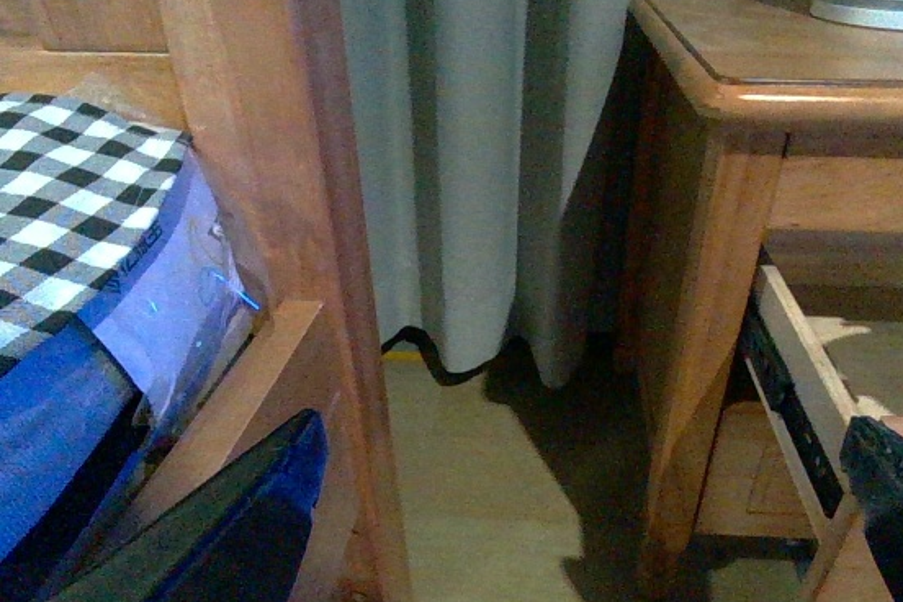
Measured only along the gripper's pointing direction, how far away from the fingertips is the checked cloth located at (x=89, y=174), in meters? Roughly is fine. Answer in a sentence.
Along the tool axis, the checked cloth located at (x=89, y=174) sits beyond the tool tip by 0.17 meters.
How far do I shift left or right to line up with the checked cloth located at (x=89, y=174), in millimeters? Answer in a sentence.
Laterally, the checked cloth located at (x=89, y=174) lies away from the gripper tips by 182 millimeters left.
